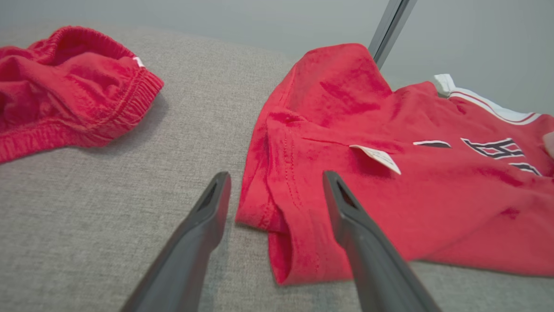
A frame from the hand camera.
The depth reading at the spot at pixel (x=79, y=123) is 12.1 cm.
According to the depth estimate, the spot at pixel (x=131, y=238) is 11.3 cm from the camera.
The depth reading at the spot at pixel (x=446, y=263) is 13.1 cm.
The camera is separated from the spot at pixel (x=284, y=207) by 12.0 cm.
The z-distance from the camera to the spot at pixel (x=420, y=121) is 20.9 cm.
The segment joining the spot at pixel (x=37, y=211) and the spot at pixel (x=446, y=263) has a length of 21.9 cm.
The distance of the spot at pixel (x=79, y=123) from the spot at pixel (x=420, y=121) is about 25.3 cm.
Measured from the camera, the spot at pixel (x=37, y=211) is 11.2 cm away.
